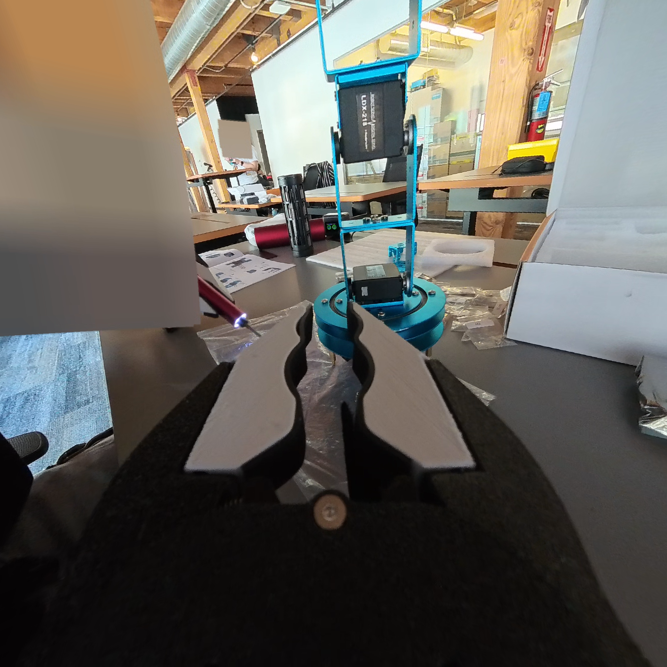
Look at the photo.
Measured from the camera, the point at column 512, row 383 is 10 inches away.
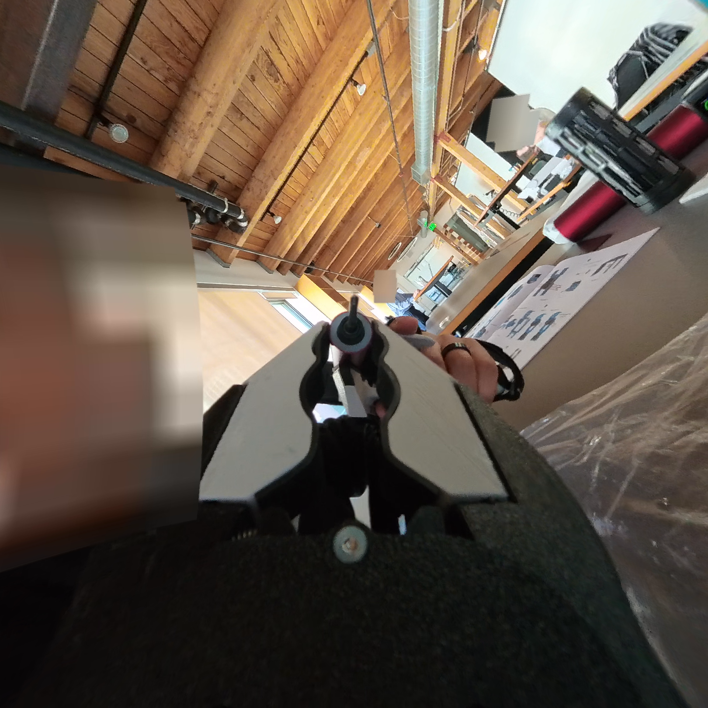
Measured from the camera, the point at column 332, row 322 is 5 inches away.
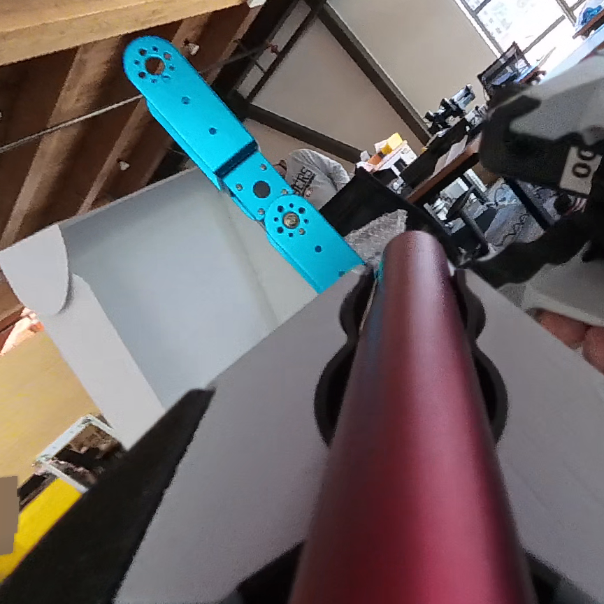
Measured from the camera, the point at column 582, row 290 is 7 inches away.
